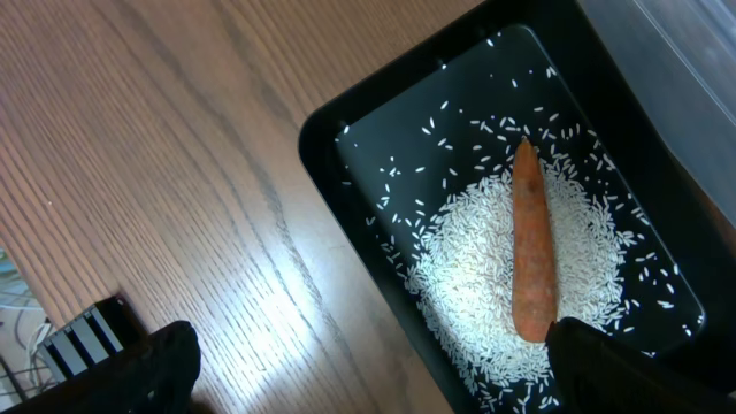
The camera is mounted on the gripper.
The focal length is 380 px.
- If a curtain were drawn across the photo starting from the right edge, would the carrot be hidden before the centre is?
- yes
- Would rotating the camera to the right push the carrot further from the centre of view?
- no
